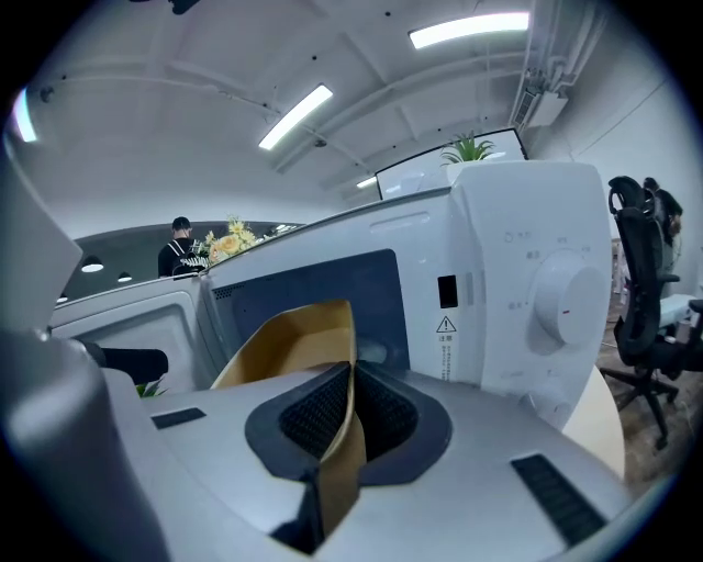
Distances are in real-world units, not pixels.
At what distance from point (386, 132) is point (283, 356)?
13.314ft

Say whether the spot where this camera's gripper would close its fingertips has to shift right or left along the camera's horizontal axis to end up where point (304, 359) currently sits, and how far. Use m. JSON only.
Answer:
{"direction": "left", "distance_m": 0.045}

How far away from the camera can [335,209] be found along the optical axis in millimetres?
4826

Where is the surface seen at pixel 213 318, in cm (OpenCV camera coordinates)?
(-22.7, 6.5, 22.0)

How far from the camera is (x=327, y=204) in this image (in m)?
4.526

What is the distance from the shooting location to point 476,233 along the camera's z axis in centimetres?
7.0

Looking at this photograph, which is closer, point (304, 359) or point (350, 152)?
point (304, 359)

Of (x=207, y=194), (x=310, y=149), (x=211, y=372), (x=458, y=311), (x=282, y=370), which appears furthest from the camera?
(x=310, y=149)

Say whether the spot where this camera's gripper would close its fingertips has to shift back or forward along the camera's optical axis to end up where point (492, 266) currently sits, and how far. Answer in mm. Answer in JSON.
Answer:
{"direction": "back", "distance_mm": 40}

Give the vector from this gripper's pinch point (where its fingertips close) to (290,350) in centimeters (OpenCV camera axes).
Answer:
(-6.6, 3.0, 7.1)

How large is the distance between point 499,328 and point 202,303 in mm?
342

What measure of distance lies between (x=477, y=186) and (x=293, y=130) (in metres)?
3.497

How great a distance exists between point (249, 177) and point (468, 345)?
380.8cm

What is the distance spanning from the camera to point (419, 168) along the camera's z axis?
44.27 inches

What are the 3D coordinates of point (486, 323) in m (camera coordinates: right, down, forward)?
(0.070, 0.023, 0.072)

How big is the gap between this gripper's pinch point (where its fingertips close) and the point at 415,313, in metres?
0.060

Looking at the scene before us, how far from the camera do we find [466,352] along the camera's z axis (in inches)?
3.71

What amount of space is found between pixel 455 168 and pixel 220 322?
1.291 ft

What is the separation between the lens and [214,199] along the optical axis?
2.117 m

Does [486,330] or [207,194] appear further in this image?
[207,194]

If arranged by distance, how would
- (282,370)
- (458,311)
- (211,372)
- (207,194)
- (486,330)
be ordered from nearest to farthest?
(486,330) < (458,311) < (282,370) < (211,372) < (207,194)

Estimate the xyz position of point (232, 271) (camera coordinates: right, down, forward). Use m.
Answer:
(-0.155, -0.010, 0.185)

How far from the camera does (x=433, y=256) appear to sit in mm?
103

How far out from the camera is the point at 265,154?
2.582 m

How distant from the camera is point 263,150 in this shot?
2.479m

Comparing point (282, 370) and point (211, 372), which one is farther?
point (211, 372)

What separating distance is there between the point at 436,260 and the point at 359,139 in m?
3.990
